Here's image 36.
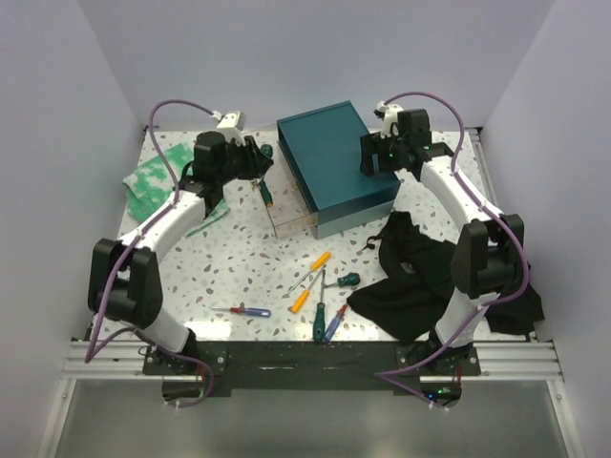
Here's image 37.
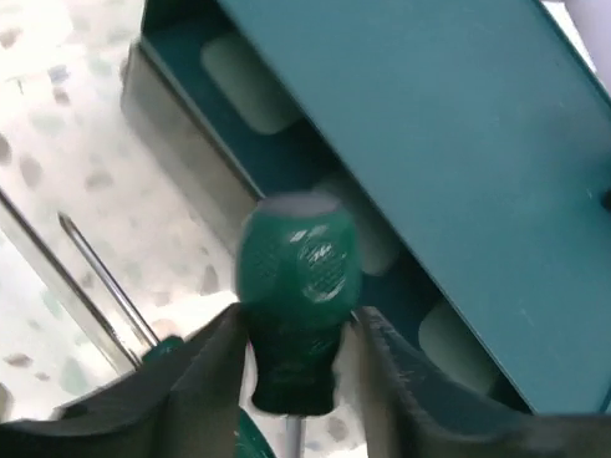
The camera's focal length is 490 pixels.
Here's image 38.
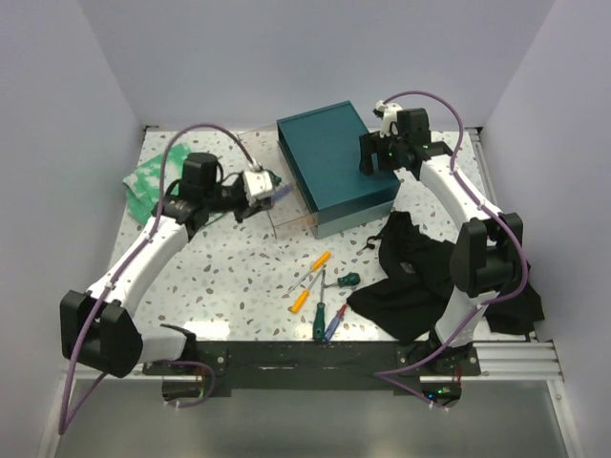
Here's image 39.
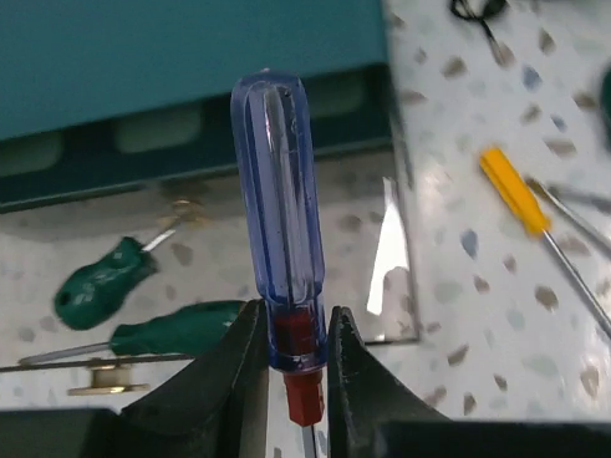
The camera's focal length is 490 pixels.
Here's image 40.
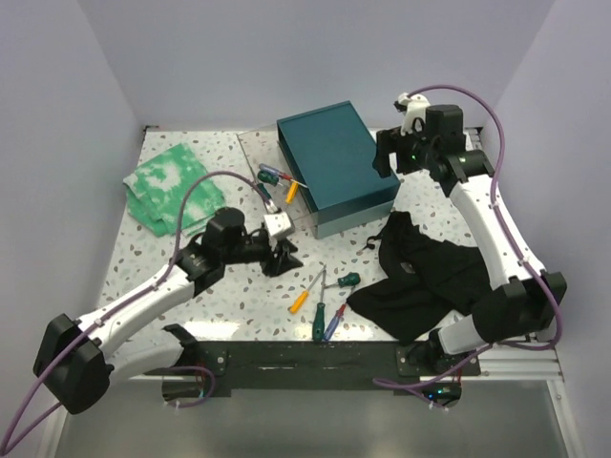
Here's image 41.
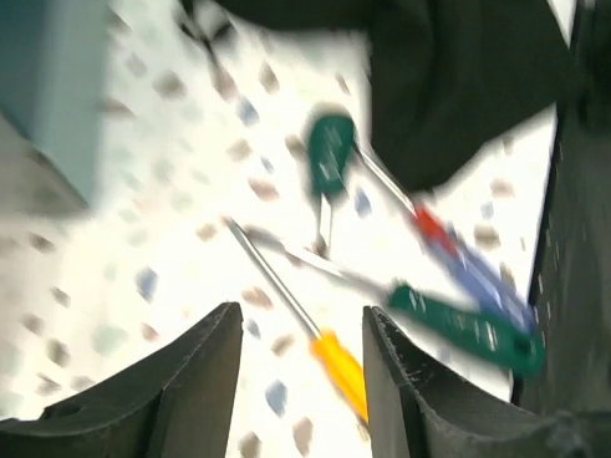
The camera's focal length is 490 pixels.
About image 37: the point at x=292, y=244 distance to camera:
12.6 centimetres
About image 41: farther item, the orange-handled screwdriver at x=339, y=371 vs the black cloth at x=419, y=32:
The black cloth
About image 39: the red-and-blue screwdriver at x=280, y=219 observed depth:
12.3 centimetres
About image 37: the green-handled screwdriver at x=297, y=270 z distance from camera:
12.5 centimetres
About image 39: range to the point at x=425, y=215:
36.1 centimetres
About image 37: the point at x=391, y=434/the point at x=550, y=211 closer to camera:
The point at x=391, y=434
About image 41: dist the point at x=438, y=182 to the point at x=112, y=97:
22.8 centimetres
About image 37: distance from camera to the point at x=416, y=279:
30.8 centimetres
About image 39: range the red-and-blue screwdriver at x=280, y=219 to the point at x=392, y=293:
24.2 centimetres
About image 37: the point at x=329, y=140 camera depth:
22.0 centimetres
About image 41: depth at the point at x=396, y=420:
8.3 centimetres
